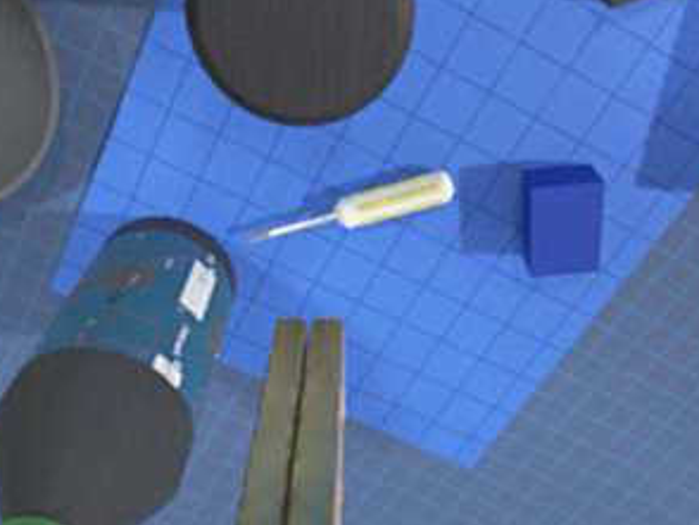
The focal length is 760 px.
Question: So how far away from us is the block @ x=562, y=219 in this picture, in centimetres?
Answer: 31.6 centimetres

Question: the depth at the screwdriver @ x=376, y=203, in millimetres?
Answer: 322 millimetres

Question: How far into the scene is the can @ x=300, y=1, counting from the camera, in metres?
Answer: 0.169 metres

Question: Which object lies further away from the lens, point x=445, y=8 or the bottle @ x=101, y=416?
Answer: point x=445, y=8

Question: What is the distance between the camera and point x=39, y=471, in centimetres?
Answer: 21.9 centimetres

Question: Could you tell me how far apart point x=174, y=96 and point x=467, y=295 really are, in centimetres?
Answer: 16.0 centimetres

